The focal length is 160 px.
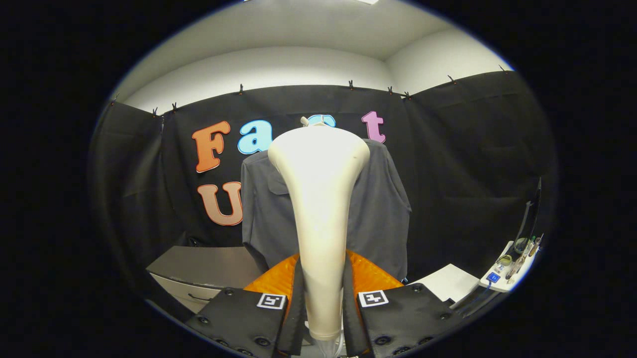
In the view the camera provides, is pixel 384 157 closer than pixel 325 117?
Yes

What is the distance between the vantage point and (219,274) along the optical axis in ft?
1.224

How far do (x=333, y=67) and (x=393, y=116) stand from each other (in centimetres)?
82.0

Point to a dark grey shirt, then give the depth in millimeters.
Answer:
(378, 209), 395 millimeters

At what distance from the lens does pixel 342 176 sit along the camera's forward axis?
0.117 metres

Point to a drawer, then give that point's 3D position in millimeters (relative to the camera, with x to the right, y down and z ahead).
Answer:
(209, 271), at (-425, 387, 379)

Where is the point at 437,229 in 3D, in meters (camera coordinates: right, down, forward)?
(0.928, 0.455, 0.988)

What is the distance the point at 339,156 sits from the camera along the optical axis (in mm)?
119

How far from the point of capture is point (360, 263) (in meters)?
0.105

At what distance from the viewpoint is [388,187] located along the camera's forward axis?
0.399m

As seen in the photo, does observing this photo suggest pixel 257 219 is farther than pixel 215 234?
No

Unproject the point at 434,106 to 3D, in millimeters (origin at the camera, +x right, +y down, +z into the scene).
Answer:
(943, -722, 952)

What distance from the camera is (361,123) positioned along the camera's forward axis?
1112mm

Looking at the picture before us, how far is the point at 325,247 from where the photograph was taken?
105mm

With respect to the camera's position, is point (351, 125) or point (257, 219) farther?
point (351, 125)

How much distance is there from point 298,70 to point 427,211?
70.25 inches

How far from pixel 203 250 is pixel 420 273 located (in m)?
1.710

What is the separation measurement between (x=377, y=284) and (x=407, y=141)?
140.1cm

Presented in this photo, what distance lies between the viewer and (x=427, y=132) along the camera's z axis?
41.77 inches

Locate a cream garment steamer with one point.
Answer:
[321,209]
